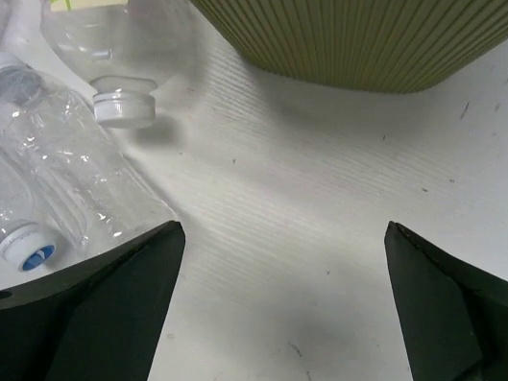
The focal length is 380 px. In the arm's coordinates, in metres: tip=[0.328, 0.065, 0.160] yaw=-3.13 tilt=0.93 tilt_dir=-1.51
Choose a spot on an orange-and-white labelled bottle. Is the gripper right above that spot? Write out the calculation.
Orange-and-white labelled bottle: at (98, 20)
Where the gripper would land: (305, 217)
Offset right in the picture: about -0.124 m
Offset up in the picture: about 0.122 m
Picture right, in the arm's axes = (cos(yaw), sin(yaw)) = (cos(-3.13), sin(-3.13)) = (-1.000, -0.012)
Picture up, in the arm's axes = (-sin(yaw), cos(yaw)) = (0.012, -1.000)
Move = offset right * picture right + offset up * picture up = -0.124 * (-1.000, -0.012) + 0.122 * (0.012, -1.000) = (0.125, -0.121) m
Goal = tip + move = (0.328, 0.065) + (0.125, -0.121) = (0.453, -0.056) m
Length of the move = sqrt(0.125^2 + (-0.121)^2) = 0.174 m
Lined up (within 0.02 m)? 0.174 >= 0.02, so no
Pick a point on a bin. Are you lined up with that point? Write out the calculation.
Bin: at (376, 11)
Where the gripper would land: (305, 217)
Offset right in the picture: about 0.038 m
Offset up in the picture: about 0.092 m
Picture right, in the arm's axes = (cos(yaw), sin(yaw)) = (cos(-3.13), sin(-3.13)) = (-1.000, -0.012)
Picture up, in the arm's axes = (-sin(yaw), cos(yaw)) = (0.012, -1.000)
Move = offset right * picture right + offset up * picture up = 0.038 * (-1.000, -0.012) + 0.092 * (0.012, -1.000) = (-0.037, -0.092) m
Goal = tip + move = (0.328, 0.065) + (-0.037, -0.092) = (0.291, -0.027) m
Length of the move = sqrt((-0.037)^2 + (-0.092)^2) = 0.099 m
Lined up (within 0.02 m)? 0.099 >= 0.02, so no
